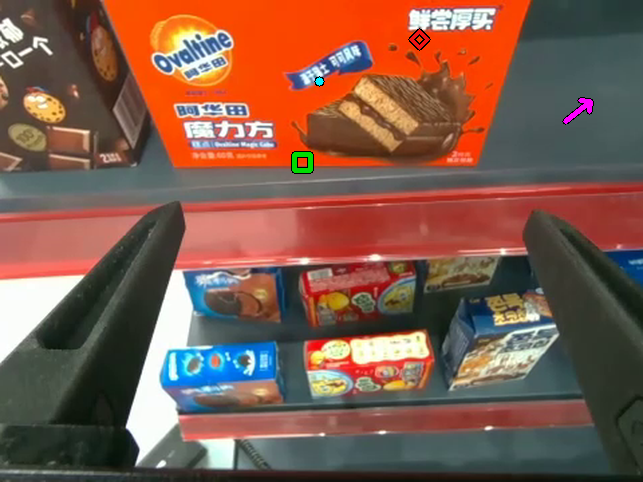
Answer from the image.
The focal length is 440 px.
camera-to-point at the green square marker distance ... 23.0 centimetres.
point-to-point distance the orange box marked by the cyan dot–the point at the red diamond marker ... 4.5 centimetres.
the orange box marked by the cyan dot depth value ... 19.4 centimetres.
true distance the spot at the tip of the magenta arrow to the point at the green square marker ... 17.2 centimetres.
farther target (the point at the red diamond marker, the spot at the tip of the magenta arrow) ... The spot at the tip of the magenta arrow.
